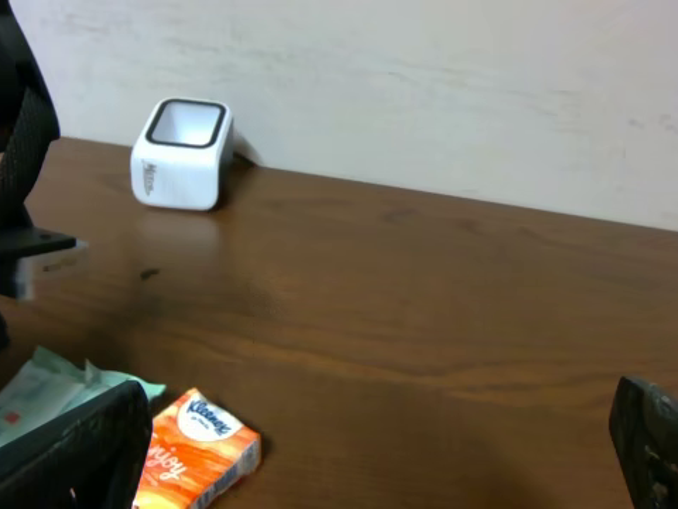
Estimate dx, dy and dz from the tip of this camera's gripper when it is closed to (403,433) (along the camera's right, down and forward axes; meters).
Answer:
(0.033, 0.076, 0.186)

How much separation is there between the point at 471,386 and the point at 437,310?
83 millimetres

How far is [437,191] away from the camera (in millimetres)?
590

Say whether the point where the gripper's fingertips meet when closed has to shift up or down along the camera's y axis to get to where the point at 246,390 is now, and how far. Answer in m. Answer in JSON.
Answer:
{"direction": "down", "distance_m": 0.053}

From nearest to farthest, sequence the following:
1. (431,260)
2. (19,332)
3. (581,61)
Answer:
(19,332) → (431,260) → (581,61)

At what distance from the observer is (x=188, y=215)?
489 mm

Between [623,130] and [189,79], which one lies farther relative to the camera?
[189,79]

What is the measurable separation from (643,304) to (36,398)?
49.4 centimetres

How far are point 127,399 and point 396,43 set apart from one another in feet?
1.67

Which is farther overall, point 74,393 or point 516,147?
point 516,147

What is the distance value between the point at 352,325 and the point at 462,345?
0.09 m

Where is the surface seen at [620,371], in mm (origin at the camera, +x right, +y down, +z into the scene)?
(220, 91, 341)

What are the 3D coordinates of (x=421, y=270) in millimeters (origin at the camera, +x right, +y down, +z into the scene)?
(80, 16, 436)

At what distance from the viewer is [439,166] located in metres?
0.57

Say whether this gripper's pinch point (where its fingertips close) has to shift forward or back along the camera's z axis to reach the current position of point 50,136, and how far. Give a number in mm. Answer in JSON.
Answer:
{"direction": "forward", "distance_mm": 98}

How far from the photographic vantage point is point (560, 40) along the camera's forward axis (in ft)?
1.57

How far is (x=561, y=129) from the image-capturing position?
1.719 feet

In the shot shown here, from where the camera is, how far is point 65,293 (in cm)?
36.7

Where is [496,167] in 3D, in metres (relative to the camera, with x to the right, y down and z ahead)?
(0.198, -0.109, 0.561)

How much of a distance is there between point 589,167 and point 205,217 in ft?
1.49

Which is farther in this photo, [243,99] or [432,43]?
[243,99]

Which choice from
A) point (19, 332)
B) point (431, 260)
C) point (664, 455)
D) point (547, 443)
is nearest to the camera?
point (664, 455)

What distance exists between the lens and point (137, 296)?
1.223 ft

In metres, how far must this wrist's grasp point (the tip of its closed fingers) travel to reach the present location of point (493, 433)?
0.23

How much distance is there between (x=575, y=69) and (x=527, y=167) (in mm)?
121

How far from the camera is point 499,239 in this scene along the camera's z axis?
502 mm

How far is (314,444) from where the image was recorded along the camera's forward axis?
0.27m
